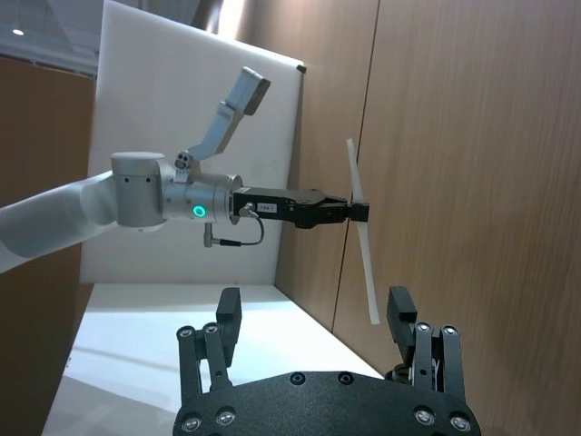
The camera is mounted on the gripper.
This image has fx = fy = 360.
What's the distance from my viewpoint to pixel (230, 182)?
Answer: Close to 0.384 metres.
Would the straw at (362, 232) be more than 0.2 metres from the camera in this shot? Yes or no?
Answer: yes
What distance is pixel (40, 175) from the camera at?
Answer: Looks like 0.835 metres.
Need depth of pixel (423, 129) from the camera.
Answer: Its depth is about 0.597 metres.
